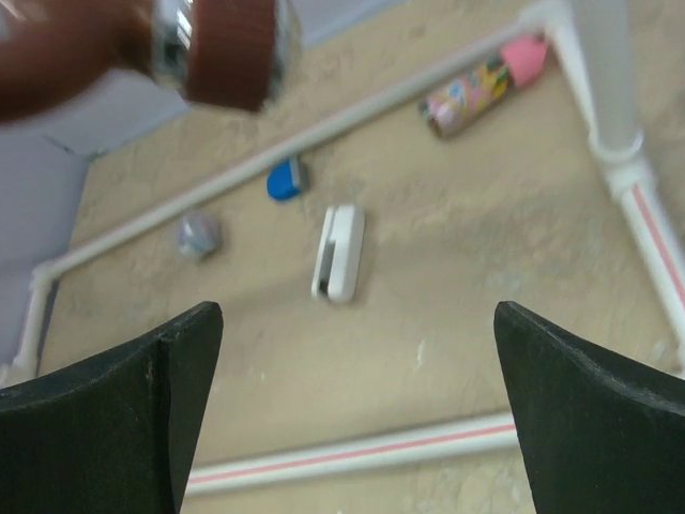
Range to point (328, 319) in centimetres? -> Approx. 49.5 centimetres.
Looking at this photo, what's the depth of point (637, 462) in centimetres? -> Approx. 7.0 centimetres.
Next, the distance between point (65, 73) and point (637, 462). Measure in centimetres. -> Approx. 13.6 centimetres.
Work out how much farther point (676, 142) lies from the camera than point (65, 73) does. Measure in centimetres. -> Approx. 26.2 centimetres.
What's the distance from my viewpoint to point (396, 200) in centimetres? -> Approx. 50.1 centimetres.
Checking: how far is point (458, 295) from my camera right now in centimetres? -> Approx. 42.5 centimetres.
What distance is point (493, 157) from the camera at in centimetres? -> Approx. 45.5 centimetres.
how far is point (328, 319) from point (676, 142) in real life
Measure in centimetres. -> Approx. 35.5 centimetres.
